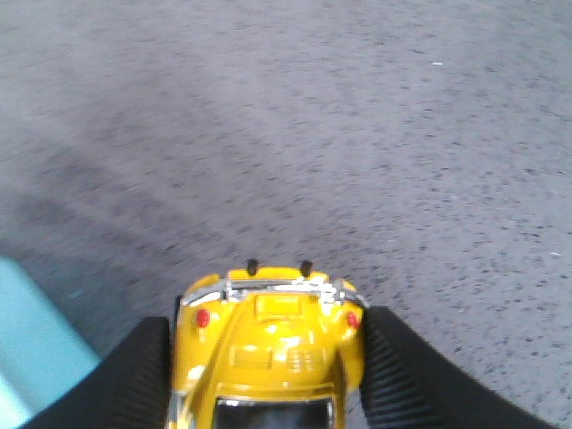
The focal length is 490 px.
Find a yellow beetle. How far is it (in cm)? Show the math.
Position in the image: (268, 354)
Opposite edges: (173, 367), (361, 376)
Size in the image = sqrt((361 - 173)^2 + (376 - 367)^2) = 188 px
Physical size ≈ 4.2 cm
Depth = focal length * physical size / size in the image = 490 * 4.2 / 188 = 10.9 cm
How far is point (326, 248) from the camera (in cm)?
29.9
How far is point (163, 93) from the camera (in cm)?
33.9
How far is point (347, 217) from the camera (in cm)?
29.9
